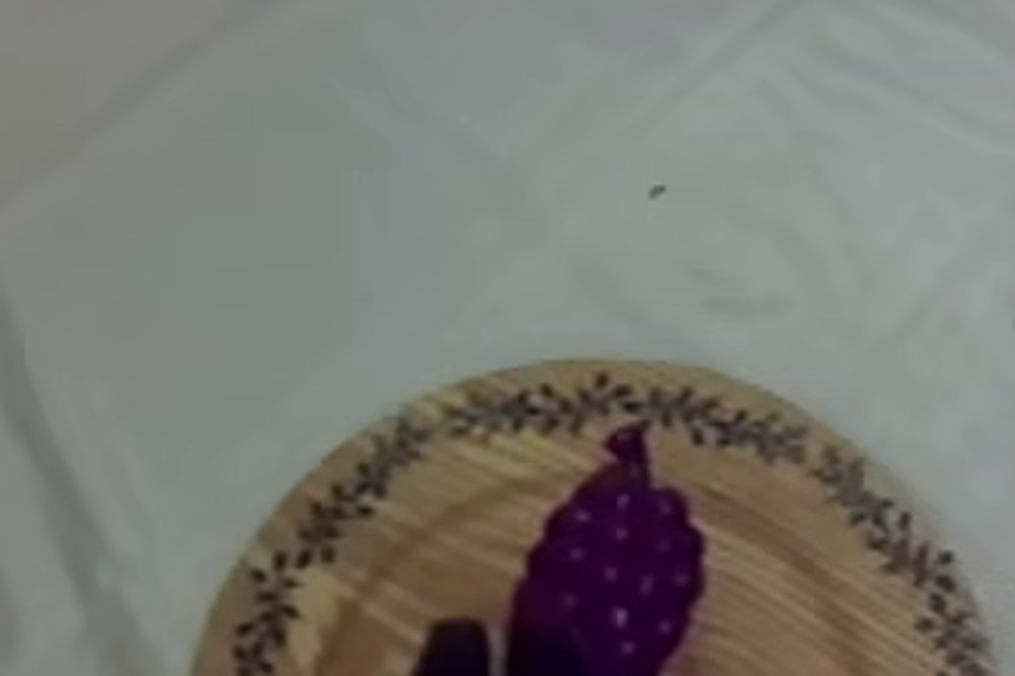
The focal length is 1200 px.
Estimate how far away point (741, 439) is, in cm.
50.9
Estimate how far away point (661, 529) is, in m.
0.458
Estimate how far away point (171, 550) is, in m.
0.534
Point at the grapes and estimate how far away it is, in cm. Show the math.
Pixel: (624, 563)
Edges: (549, 515), (695, 607)
Size in pixels = sqrt((695 - 549)^2 + (607 - 515)^2) = 173 px
True size: about 6.9 cm
Depth = focal length * true size / size in pixels = 1200 * 6.9 / 173 = 47.9 cm
